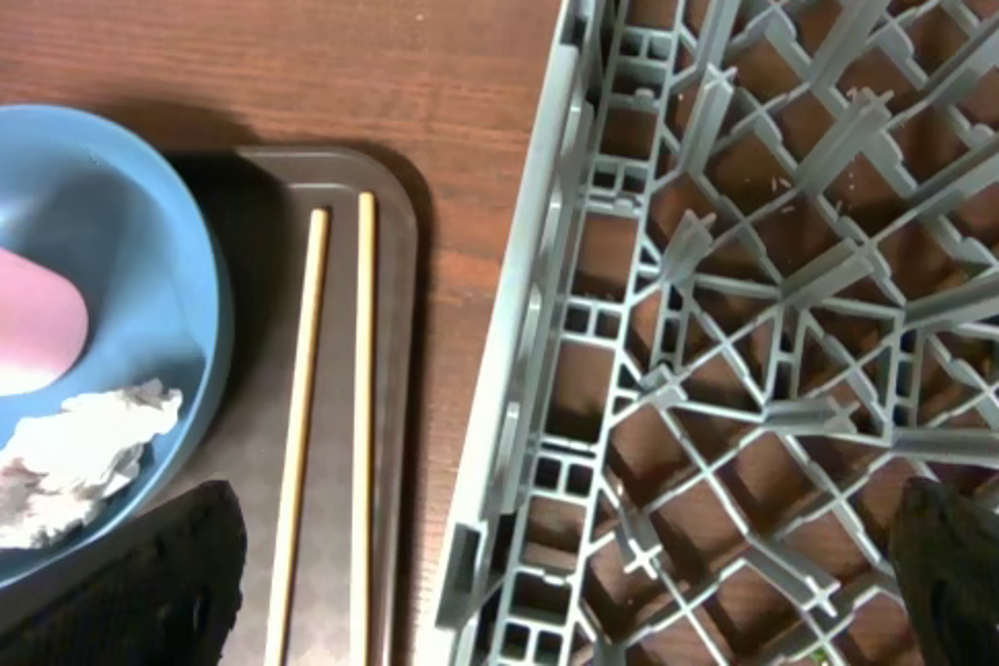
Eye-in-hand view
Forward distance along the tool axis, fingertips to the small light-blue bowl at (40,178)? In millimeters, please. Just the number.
235

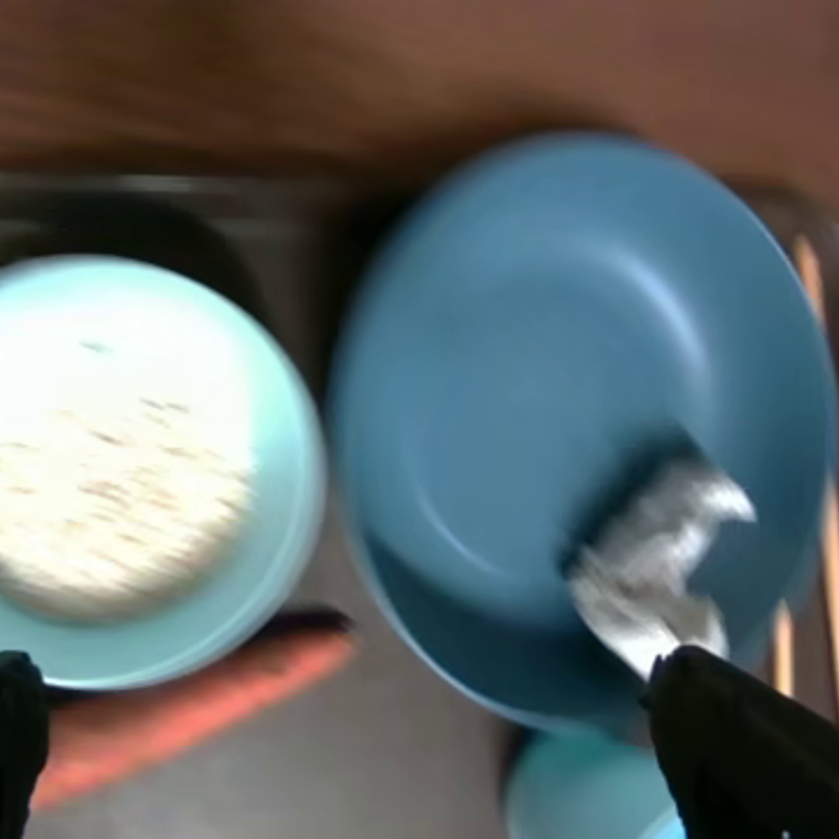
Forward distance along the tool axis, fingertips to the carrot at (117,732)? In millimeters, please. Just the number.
98

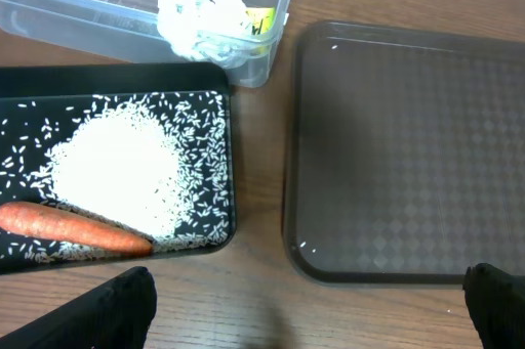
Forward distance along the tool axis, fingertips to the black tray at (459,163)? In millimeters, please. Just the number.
267

